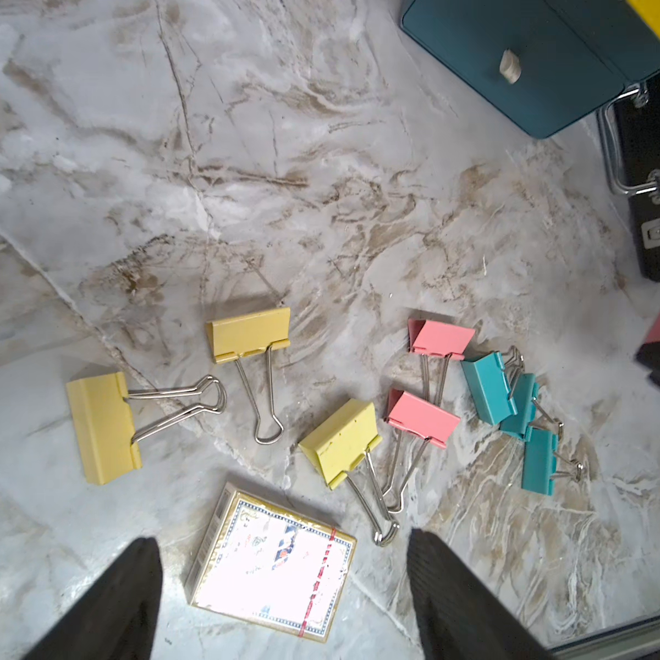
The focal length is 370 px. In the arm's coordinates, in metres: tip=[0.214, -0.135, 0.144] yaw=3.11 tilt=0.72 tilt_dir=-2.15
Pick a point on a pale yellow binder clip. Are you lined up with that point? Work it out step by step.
Pale yellow binder clip: pixel (246, 335)
Where the gripper would land if lowered vertically: (189, 463)
Gap right in the picture ≈ 0.029 m
Gap up in the picture ≈ 0.070 m
Picture right, in the arm's axes = (cos(yaw), sin(yaw)) = (cos(3.11), sin(3.11)) = (-1.000, 0.032)
Picture up, in the arm's axes = (-sin(yaw), cos(yaw)) = (-0.032, -1.000)
Move = gap right × picture right + gap up × picture up = 0.029 × (-1.000, 0.032) + 0.070 × (-0.032, -1.000) = (-0.031, -0.069) m
Target = tip + move = (0.214, -0.135) + (-0.031, -0.069) = (0.183, -0.204) m
Length of the move = √((-0.031)² + (-0.069)²) = 0.076 m
Lined up (within 0.02 m)? 0.076 ≥ 0.02, so no
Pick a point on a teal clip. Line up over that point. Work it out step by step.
Teal clip: pixel (484, 372)
Where the gripper would land if lowered vertically: (189, 463)
Gap right in the picture ≈ 0.224 m
Gap up in the picture ≈ 0.053 m
Picture right, in the arm's axes = (cos(yaw), sin(yaw)) = (cos(3.11), sin(3.11)) = (-1.000, 0.032)
Picture up, in the arm's axes = (-sin(yaw), cos(yaw)) = (-0.032, -1.000)
Move = gap right × picture right + gap up × picture up = 0.224 × (-1.000, 0.032) + 0.053 × (-0.032, -1.000) = (-0.226, -0.046) m
Target = tip + move = (0.214, -0.135) + (-0.226, -0.046) = (-0.012, -0.181) m
Length of the move = √((-0.226)² + (-0.046)²) = 0.231 m
Lined up before moving (within 0.02 m)? 0.231 ≥ 0.02, so no
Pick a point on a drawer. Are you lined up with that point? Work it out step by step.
Drawer: pixel (466, 31)
Where the gripper would land if lowered vertically: (189, 463)
Gap right in the picture ≈ 0.203 m
Gap up in the picture ≈ 0.312 m
Picture right, in the arm's axes = (cos(yaw), sin(yaw)) = (cos(3.11), sin(3.11)) = (-1.000, 0.032)
Picture up, in the arm's axes = (-sin(yaw), cos(yaw)) = (-0.032, -1.000)
Move = gap right × picture right + gap up × picture up = 0.203 × (-1.000, 0.032) + 0.312 × (-0.032, -1.000) = (-0.213, -0.306) m
Target = tip + move = (0.214, -0.135) + (-0.213, -0.306) = (0.001, -0.441) m
Length of the move = √((-0.213)² + (-0.306)²) = 0.373 m
Lined up (within 0.02 m)? 0.373 ≥ 0.02, so no
